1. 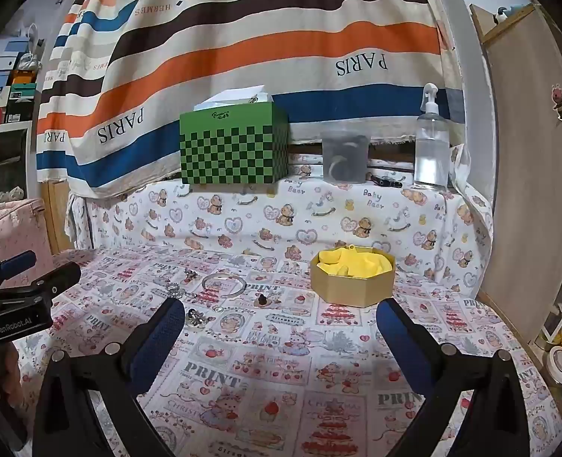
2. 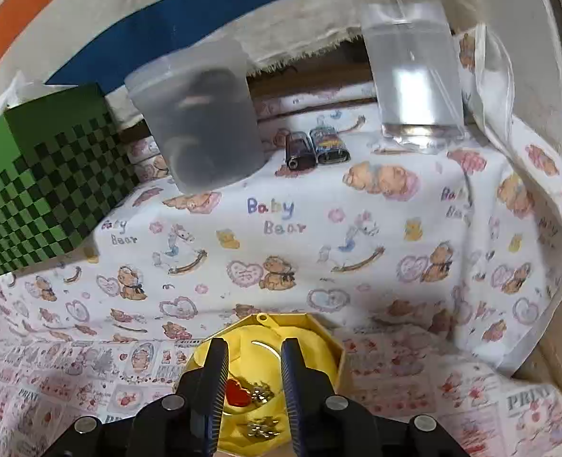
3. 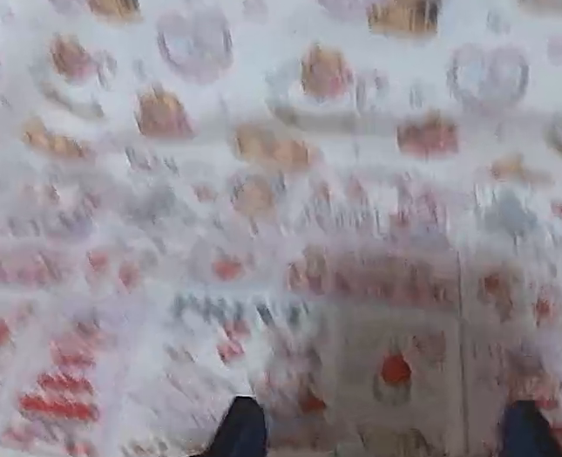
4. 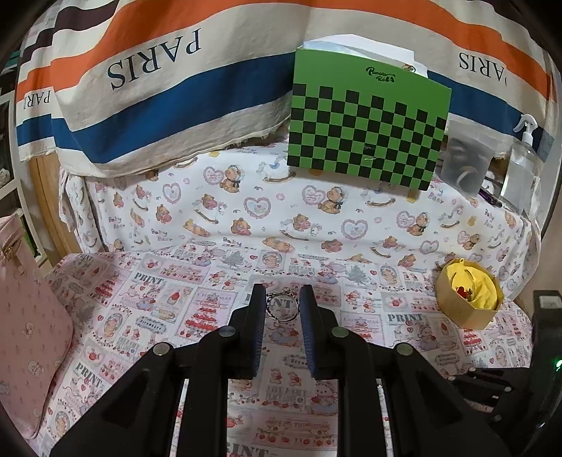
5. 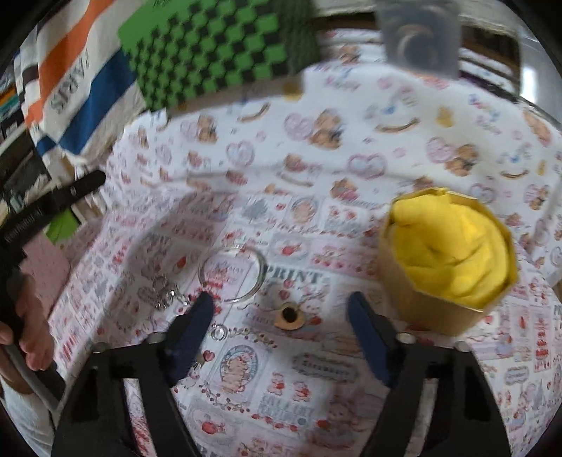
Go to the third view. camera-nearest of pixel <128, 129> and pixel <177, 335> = pixel <177, 335>
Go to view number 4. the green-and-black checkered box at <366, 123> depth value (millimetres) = 187
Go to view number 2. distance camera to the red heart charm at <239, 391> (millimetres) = 189
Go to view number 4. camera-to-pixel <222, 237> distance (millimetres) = 323
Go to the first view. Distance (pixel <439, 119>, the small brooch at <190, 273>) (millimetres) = 520
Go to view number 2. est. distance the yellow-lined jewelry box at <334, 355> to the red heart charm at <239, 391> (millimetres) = 76
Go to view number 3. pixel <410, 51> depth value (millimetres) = 219
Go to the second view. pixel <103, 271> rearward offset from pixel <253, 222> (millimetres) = 33
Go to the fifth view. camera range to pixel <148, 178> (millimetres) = 322
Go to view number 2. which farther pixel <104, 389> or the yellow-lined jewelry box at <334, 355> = pixel <104, 389>
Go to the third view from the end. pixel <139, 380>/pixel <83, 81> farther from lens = pixel <83, 81>
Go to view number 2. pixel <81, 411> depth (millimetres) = 201
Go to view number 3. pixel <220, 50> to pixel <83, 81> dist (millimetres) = 79
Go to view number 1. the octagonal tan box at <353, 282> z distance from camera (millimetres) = 265
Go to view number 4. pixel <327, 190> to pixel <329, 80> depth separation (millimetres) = 91
